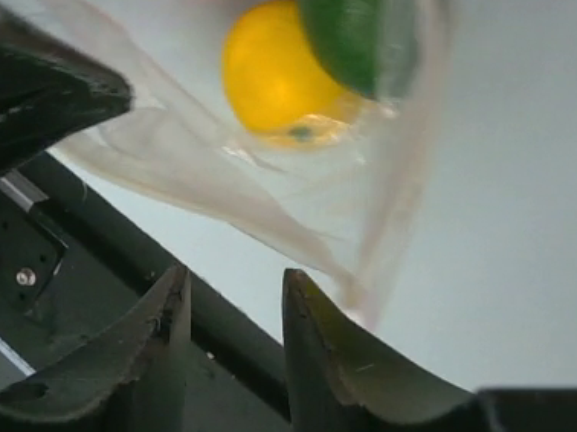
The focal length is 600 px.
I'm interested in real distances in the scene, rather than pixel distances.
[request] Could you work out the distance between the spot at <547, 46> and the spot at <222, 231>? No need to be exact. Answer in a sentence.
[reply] The distance separating the spot at <547, 46> and the spot at <222, 231> is roughly 23 cm.
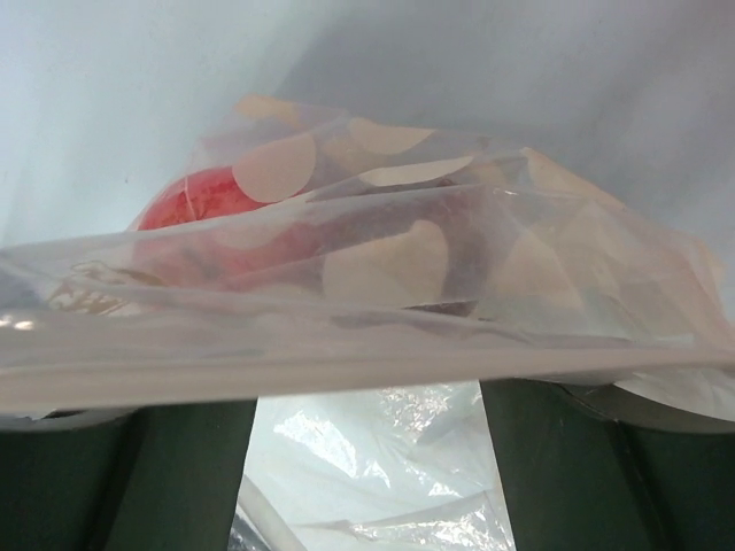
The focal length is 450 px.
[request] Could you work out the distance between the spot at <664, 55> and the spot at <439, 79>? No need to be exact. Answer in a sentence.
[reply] The distance separating the spot at <664, 55> and the spot at <439, 79> is roughly 8 cm.
